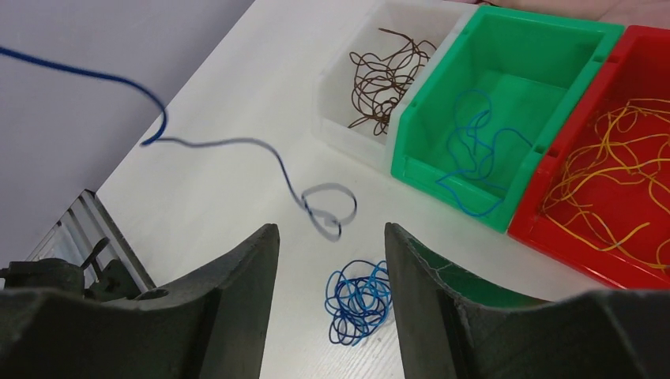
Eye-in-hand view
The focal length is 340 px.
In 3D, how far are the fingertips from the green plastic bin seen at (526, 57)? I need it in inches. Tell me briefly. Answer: About 12.1 in from the green plastic bin seen at (526, 57).
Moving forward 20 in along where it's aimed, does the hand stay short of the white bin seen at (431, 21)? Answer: No
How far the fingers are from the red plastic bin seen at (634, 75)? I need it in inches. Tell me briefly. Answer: 11.9 in in a straight line.
